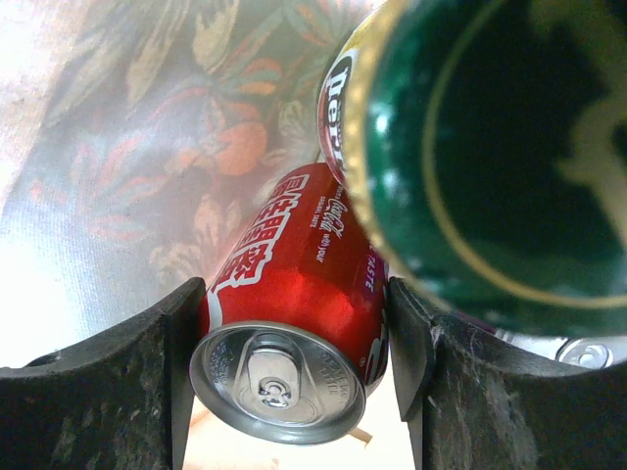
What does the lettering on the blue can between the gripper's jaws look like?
The can between the jaws is red, not blue, and its large lettering is white.

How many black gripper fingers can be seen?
Two

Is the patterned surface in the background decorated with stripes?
No, it has a floral and leafy pattern.

